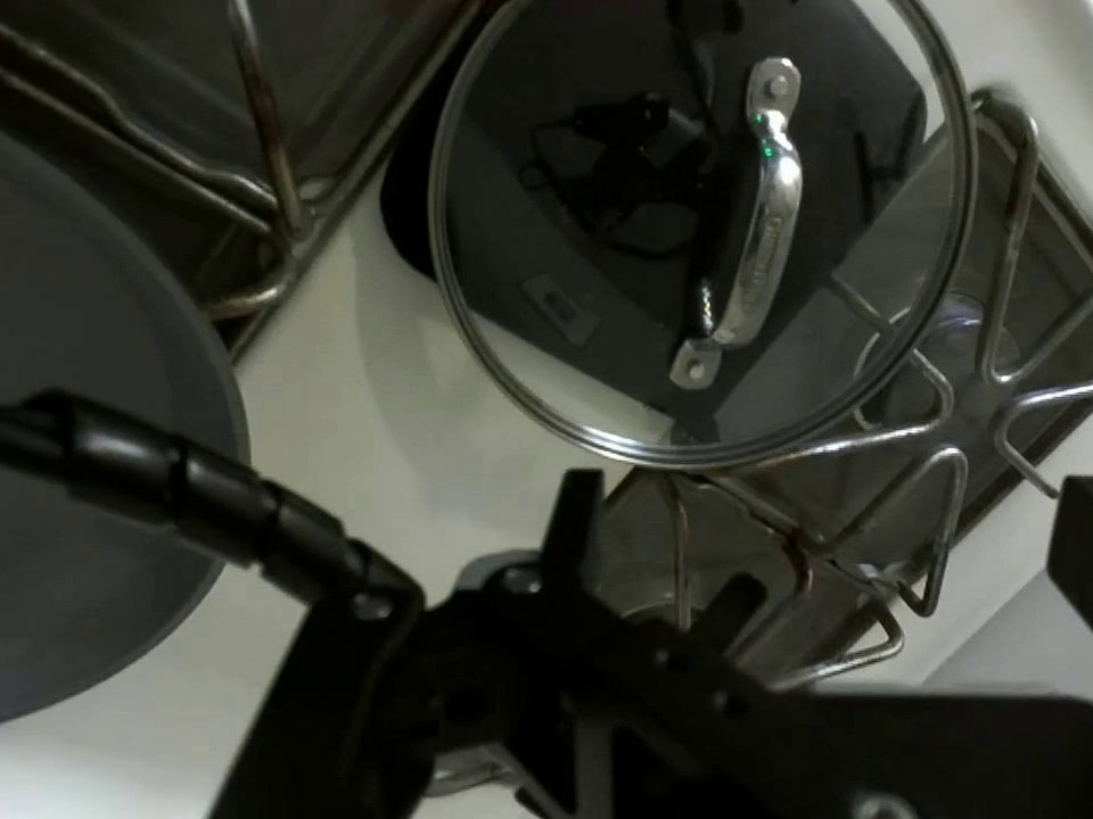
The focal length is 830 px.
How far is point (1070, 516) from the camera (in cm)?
15.4
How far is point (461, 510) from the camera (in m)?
0.372
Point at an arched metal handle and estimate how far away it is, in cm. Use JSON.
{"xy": [728, 303], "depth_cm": 33.8}
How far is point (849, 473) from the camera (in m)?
0.423
